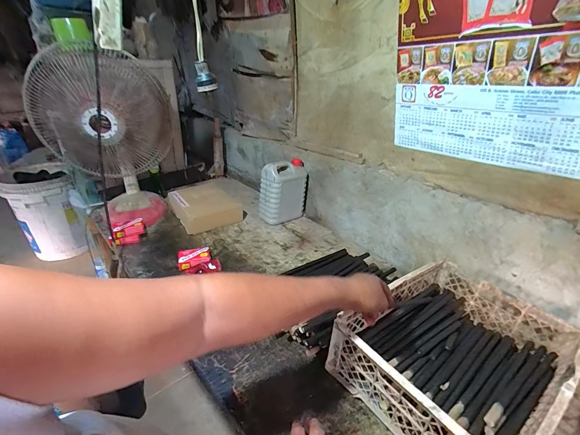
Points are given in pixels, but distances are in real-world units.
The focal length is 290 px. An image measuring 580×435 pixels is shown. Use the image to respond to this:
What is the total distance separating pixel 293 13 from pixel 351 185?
25.66 inches

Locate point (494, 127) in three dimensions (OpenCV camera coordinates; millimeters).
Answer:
(480, -213, 689)

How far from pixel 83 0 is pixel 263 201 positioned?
84.0 centimetres

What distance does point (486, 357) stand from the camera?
60.9 cm

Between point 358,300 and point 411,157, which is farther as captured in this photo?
point 411,157

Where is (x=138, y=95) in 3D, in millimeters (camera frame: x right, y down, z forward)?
(-480, -385, 927)

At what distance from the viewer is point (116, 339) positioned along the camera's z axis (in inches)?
10.07

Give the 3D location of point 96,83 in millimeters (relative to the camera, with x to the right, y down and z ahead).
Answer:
(-606, -421, 919)

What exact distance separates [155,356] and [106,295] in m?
0.085

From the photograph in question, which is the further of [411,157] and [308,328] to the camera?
[411,157]

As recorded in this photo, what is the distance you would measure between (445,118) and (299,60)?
24.25 inches

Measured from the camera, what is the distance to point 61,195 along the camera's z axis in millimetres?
1643

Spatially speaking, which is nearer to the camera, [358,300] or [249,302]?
[249,302]

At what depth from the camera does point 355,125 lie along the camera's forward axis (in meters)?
1.046

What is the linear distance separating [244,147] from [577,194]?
4.130ft

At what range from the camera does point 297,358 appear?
0.634 meters

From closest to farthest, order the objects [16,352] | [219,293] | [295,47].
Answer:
1. [16,352]
2. [219,293]
3. [295,47]

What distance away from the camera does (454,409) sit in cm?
49.8

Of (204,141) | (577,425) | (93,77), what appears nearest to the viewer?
(577,425)

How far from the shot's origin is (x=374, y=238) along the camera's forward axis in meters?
1.031

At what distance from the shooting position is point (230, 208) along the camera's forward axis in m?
1.135

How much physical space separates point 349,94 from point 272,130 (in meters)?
0.449

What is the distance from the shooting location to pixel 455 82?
712mm
